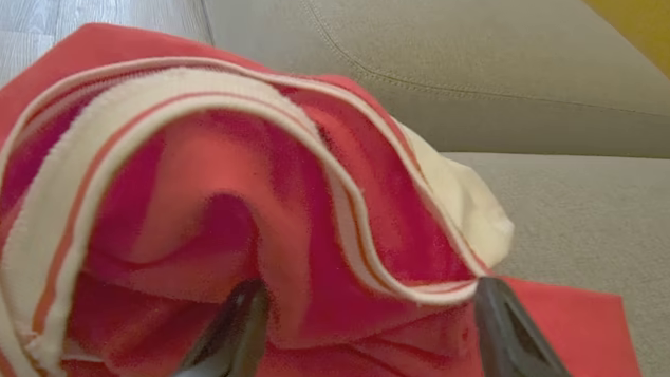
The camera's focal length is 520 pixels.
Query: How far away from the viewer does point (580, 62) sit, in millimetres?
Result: 618 mm
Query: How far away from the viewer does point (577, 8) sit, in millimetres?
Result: 769 mm
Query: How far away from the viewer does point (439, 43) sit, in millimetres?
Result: 538 mm
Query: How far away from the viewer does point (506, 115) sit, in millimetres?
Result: 530 mm
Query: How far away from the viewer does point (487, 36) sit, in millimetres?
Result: 586 mm
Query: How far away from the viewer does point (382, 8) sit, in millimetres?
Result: 564 mm
